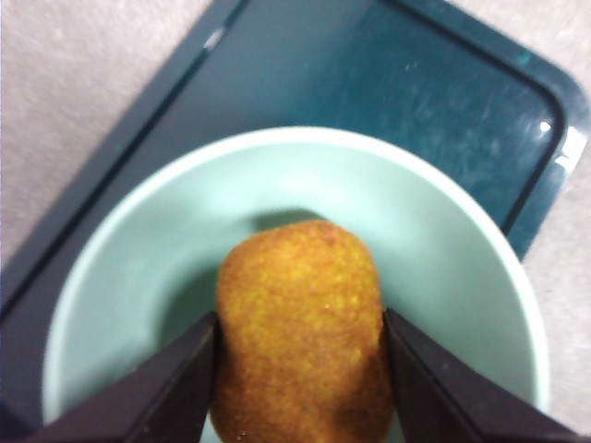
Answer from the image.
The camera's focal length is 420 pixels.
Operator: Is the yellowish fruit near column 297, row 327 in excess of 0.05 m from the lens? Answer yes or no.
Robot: Yes
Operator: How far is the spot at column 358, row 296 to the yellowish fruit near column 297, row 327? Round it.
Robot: ~0.02 m
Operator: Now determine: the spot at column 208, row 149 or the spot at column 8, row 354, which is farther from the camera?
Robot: The spot at column 8, row 354
